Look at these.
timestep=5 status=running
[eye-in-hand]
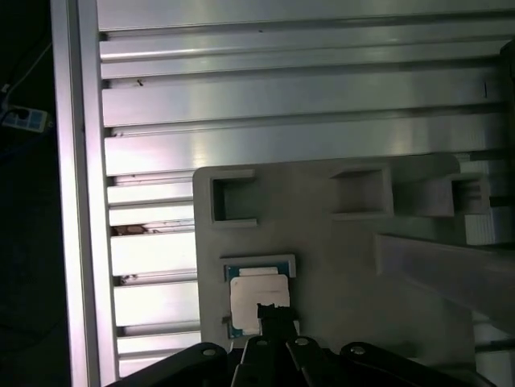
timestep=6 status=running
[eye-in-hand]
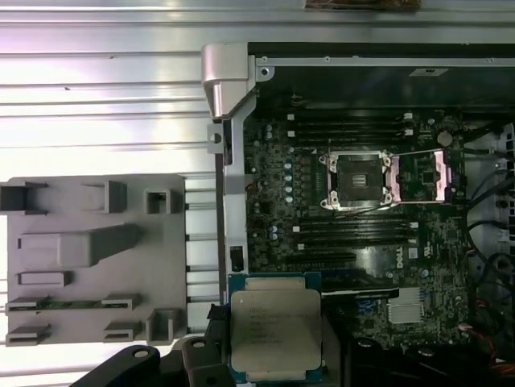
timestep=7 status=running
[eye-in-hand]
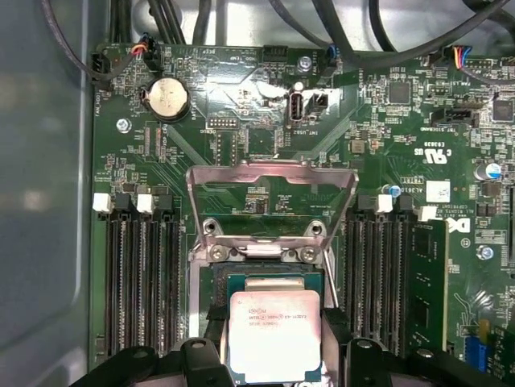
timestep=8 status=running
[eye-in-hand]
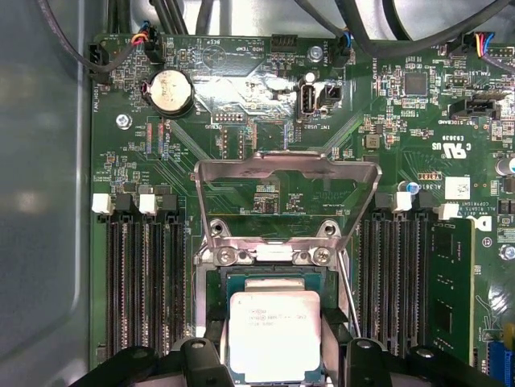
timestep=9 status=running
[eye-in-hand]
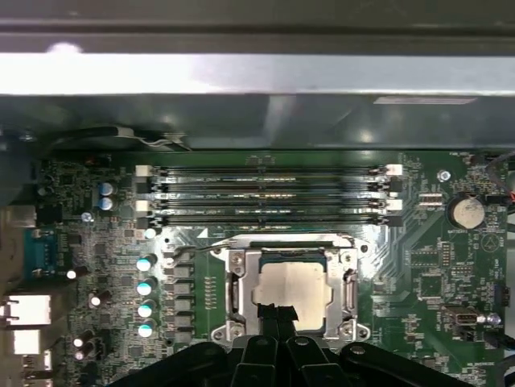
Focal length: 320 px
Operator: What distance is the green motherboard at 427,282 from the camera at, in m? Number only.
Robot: 0.210
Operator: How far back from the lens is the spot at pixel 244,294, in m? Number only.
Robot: 0.201
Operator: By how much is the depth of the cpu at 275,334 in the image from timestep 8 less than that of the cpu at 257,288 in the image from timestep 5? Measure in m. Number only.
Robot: 0.085
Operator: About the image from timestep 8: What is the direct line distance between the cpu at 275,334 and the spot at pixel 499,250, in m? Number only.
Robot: 0.123
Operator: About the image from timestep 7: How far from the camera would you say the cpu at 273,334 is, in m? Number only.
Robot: 0.143
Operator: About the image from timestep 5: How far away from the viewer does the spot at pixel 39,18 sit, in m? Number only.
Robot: 1.080
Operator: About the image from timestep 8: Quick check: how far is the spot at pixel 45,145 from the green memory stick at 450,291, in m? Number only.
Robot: 0.183
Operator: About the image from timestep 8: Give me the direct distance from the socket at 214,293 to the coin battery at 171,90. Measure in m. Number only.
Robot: 0.101
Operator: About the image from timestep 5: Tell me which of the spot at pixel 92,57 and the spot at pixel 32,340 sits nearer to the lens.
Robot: spot at pixel 92,57
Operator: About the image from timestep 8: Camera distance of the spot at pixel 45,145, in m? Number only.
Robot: 0.127
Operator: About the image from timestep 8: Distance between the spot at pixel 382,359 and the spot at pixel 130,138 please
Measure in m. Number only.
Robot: 0.143
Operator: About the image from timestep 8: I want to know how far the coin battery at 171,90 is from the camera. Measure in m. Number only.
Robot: 0.153
